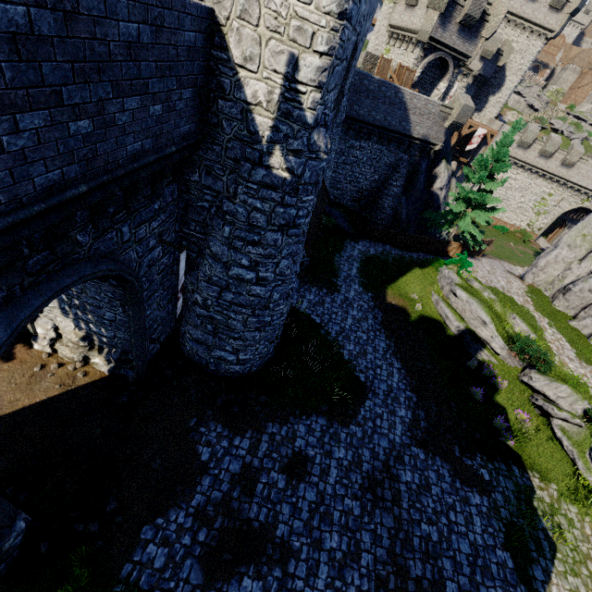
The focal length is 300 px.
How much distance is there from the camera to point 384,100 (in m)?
20.7

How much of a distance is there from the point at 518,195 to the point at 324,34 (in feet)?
150

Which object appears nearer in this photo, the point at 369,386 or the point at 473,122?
the point at 369,386

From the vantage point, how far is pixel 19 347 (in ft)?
36.4

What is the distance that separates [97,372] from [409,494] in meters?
12.7

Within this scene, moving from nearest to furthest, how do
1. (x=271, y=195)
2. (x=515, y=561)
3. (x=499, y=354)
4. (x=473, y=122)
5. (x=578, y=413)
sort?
(x=271, y=195) < (x=515, y=561) < (x=578, y=413) < (x=499, y=354) < (x=473, y=122)

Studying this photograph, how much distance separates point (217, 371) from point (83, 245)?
7.78 metres

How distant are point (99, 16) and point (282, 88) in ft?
13.0

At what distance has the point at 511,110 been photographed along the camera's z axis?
2483 inches

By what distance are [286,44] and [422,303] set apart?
1770 centimetres

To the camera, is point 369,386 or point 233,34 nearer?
point 233,34

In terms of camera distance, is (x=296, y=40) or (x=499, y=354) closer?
(x=296, y=40)

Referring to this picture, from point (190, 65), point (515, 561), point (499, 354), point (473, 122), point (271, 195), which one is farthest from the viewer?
point (473, 122)

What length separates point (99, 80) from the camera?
4.24m

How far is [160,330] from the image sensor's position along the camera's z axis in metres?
11.8

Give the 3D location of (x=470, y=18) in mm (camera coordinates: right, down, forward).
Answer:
(12923, -20601, 21938)

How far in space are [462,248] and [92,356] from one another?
26.7m

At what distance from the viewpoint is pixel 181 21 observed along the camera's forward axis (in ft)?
17.8

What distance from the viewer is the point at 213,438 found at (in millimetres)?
10562

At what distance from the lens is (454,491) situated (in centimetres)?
1155

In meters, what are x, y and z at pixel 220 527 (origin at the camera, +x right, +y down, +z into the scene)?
(-2.25, 6.92, 8.84)

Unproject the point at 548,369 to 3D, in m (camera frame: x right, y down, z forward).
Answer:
(13.23, 3.86, 15.54)

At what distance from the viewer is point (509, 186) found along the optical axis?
39.8 m
